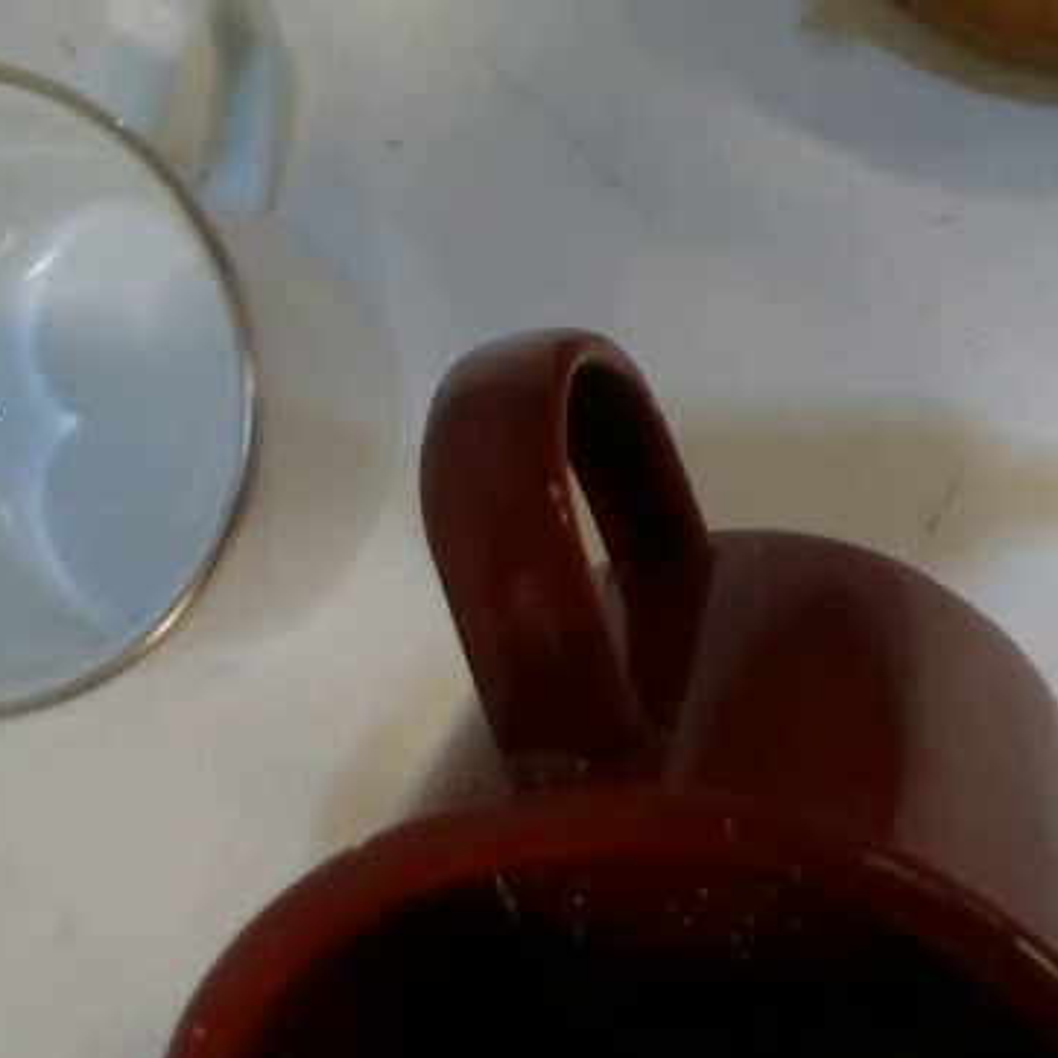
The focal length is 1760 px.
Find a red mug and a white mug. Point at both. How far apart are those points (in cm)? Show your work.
Red mug: pixel (808, 849), depth: about 12.3 cm
White mug: pixel (21, 378), depth: about 31.7 cm
Offset across the image: about 15.2 cm
Depth offset = 31.7 - 12.3 = 19.4 cm
Distance = sqrt(offset across the image^2 + depth offset^2) = sqrt(15.2^2 + 19.4^2) = 24.6 cm
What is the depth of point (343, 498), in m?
0.316
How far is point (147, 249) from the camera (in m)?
0.313
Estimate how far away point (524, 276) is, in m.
0.309
